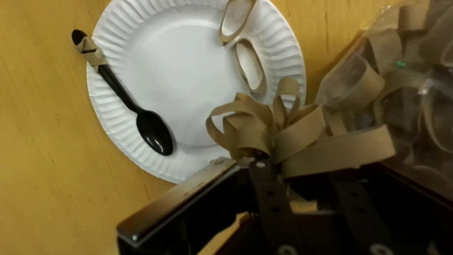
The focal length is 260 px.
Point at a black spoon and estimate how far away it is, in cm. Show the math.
Pixel: (153, 128)
Endpoints: (80, 30), (171, 153)
Size in pixels = sqrt((171 - 80)^2 + (153 - 30)^2) = 153 px
Actual size ≈ 15.4 cm
Distance = focal length * actual size / size in pixels = 260 * 15.4 / 153 = 26.2 cm
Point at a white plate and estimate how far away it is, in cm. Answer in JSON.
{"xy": [173, 64], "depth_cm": 26.5}
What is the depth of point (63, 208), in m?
0.366
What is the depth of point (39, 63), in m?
0.282
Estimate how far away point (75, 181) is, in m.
0.343
